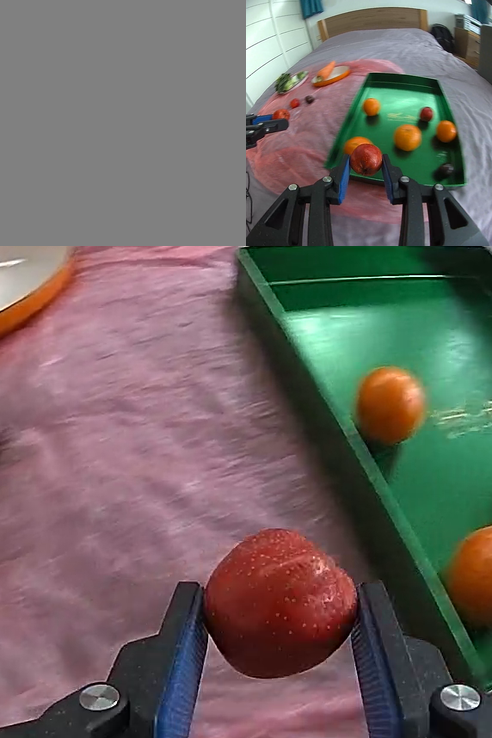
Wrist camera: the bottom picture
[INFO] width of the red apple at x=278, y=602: 0.031 m
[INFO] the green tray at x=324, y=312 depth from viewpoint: 0.342 m
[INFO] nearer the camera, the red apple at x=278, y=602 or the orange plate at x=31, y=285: the red apple
